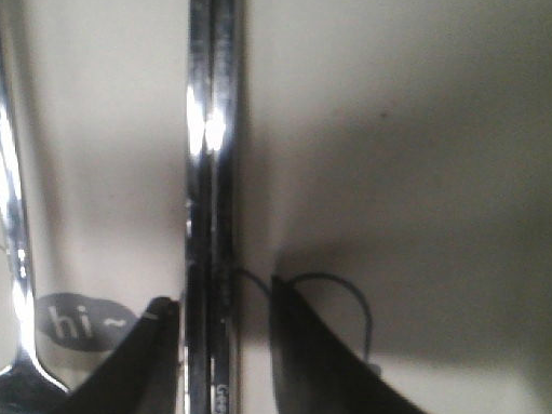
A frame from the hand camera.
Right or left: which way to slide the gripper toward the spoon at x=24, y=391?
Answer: Left
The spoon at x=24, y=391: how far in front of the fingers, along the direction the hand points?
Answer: 9 millimetres
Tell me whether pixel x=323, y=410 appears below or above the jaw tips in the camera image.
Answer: Below
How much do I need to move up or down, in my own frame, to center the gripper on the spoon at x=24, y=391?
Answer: Down: 23 millimetres
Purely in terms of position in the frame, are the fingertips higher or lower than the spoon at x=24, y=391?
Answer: Higher
